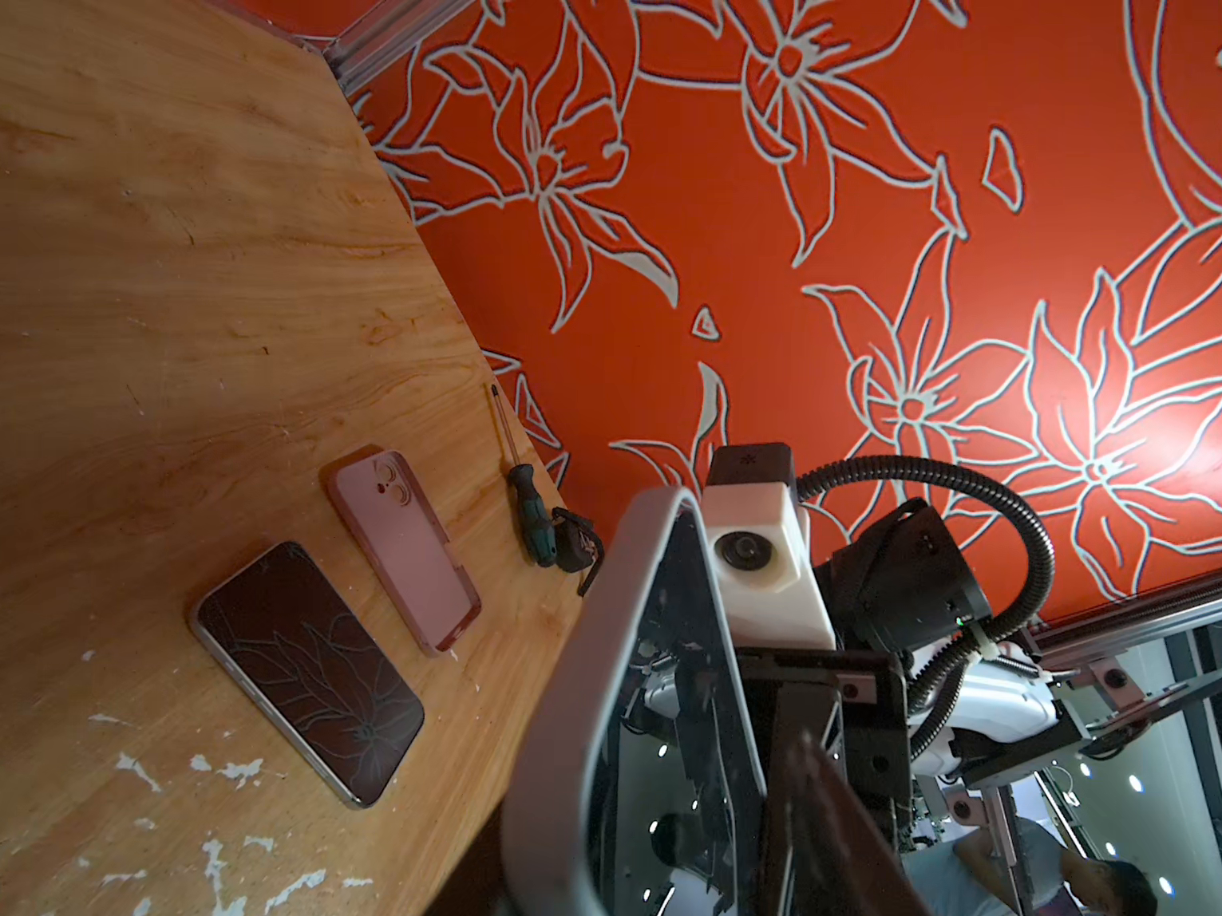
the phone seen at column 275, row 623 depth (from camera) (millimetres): 301
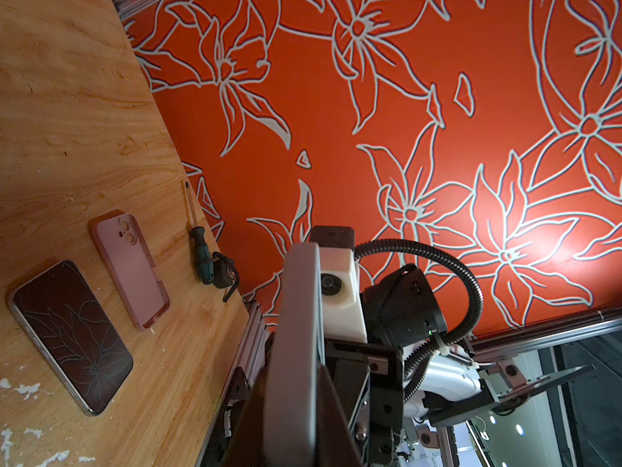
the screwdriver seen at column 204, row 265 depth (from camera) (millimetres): 565
